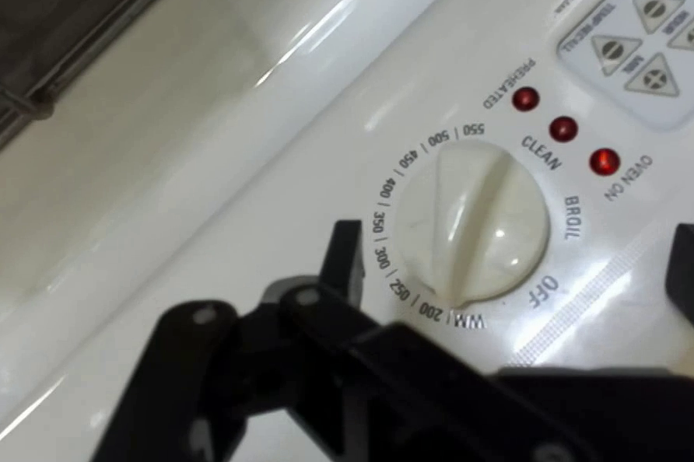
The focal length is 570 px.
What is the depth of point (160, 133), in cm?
34.4
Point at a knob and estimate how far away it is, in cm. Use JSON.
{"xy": [471, 219], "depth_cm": 18.2}
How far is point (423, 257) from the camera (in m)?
0.187
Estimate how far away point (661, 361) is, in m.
0.167
